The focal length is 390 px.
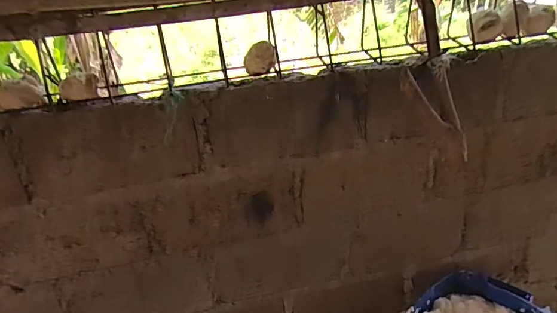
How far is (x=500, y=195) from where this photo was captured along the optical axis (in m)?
0.95

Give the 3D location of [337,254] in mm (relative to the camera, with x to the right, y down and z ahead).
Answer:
(139, 231, 929)

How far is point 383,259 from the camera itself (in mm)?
953

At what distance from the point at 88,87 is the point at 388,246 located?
72.9 cm

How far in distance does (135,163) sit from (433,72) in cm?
58.9

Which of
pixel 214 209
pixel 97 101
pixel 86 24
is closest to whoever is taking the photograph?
pixel 86 24

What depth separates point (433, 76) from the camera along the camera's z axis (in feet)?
2.46

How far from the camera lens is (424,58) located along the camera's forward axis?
765mm

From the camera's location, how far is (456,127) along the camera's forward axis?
0.73 metres

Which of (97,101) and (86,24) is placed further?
(97,101)

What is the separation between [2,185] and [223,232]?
415mm

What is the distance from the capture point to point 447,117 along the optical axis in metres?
0.75

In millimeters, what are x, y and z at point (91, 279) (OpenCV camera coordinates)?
(-391, 258, 823)

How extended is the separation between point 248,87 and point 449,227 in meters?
0.61

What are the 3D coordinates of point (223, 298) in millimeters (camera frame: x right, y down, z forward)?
(-128, 334, 920)

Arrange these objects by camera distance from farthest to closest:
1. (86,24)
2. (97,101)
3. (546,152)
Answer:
(546,152) → (97,101) → (86,24)

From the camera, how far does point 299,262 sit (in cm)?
92.1

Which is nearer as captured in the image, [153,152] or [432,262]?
[153,152]

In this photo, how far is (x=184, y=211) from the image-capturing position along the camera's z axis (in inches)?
31.58

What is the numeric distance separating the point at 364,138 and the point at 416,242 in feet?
1.06

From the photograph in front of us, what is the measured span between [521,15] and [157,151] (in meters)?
0.76

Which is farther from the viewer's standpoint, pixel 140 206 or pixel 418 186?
pixel 418 186

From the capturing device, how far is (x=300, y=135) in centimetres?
78.2
